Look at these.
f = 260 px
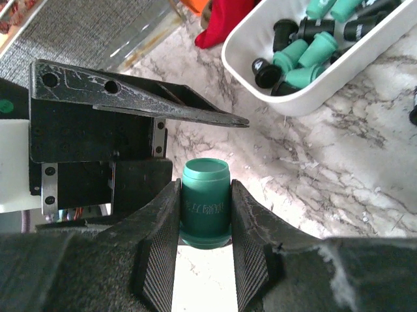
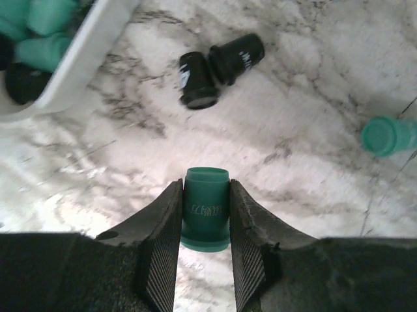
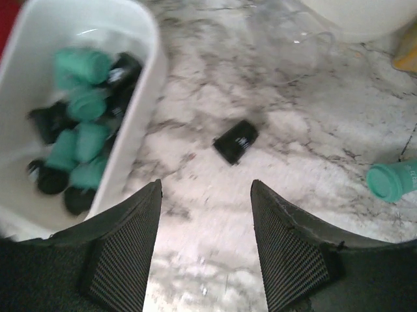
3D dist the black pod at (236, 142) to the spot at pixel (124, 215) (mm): 171
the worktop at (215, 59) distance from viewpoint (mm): 288
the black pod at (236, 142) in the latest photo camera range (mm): 249
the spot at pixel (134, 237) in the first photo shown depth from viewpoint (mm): 71
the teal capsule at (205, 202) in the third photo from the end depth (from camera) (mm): 129
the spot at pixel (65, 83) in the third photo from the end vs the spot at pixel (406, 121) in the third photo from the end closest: spot at pixel (65, 83) in the third photo from the end
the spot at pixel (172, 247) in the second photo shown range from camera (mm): 91
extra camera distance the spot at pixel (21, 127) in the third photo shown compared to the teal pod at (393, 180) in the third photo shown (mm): 80
